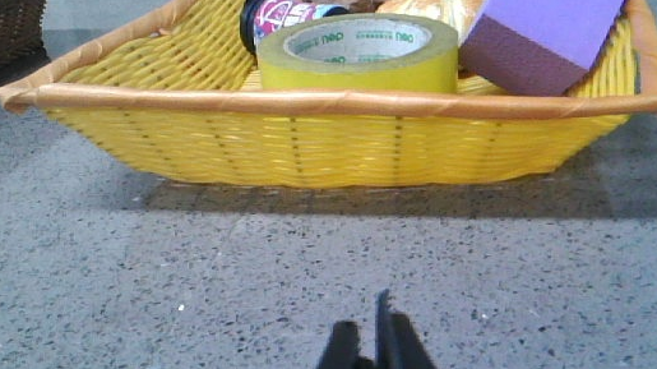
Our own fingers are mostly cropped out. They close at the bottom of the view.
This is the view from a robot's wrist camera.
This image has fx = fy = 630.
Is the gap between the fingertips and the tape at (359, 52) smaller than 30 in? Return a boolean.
true
